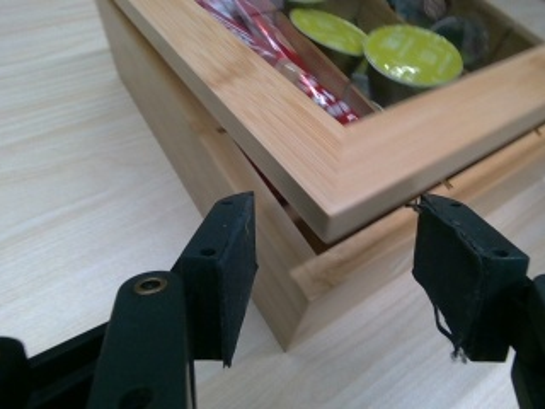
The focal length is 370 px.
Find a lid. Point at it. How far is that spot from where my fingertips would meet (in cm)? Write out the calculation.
Where the fingertips would meet: at (338, 229), depth ≈ 11.4 cm
Lid: at (411, 53), depth ≈ 19.5 cm
Ahead = object depth - fingertip depth = 19.5 - 11.4 = 8.1 cm
Right of the fingertips ≈ 4.6 cm
Down from the fingertips ≈ -8.7 cm
Straight-line distance = √(ahead² + right² + down²) = √(8.1² + 4.6² + (-8.7)²) = 12.7 cm
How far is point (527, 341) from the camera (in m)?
0.068
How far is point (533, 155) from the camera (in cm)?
17.8
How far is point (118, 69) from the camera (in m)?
0.259
